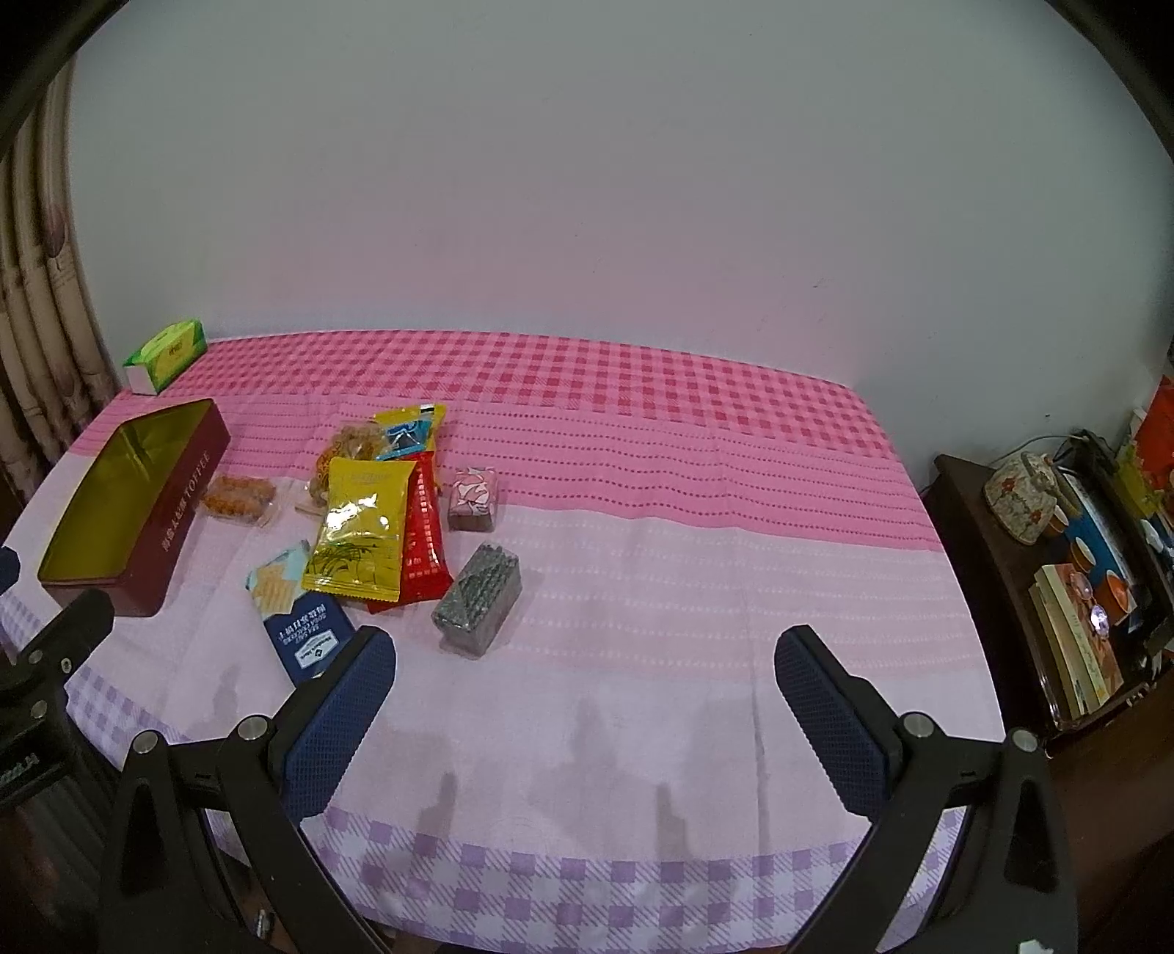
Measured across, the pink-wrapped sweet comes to 3.5 cm.
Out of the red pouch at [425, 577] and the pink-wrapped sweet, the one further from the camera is the pink-wrapped sweet.
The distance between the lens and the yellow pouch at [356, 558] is 26.5 cm.
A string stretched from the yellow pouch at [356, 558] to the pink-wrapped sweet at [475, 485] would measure 10.3 cm.
